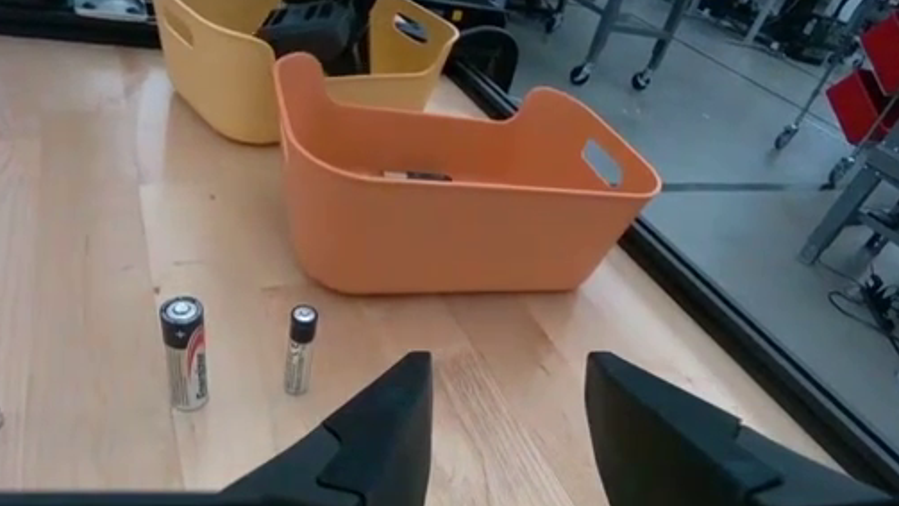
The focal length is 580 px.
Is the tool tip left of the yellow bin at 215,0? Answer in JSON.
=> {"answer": false}
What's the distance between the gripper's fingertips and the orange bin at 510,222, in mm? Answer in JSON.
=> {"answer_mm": 182}
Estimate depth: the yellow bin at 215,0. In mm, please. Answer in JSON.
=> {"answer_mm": 431}
